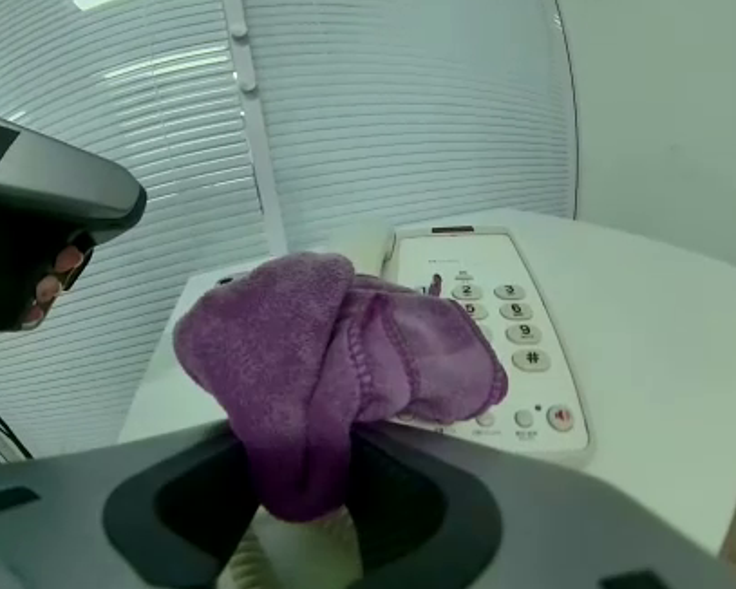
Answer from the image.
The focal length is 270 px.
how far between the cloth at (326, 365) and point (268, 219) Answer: 18.3in
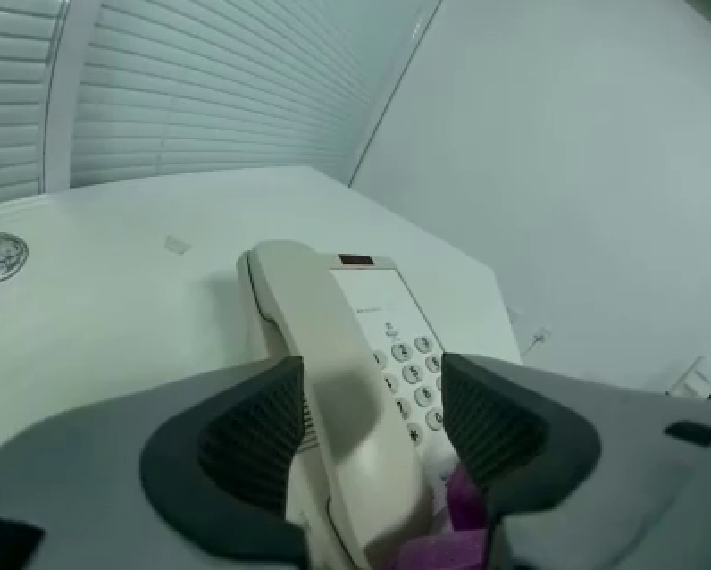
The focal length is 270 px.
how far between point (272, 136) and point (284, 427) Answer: 25.0in
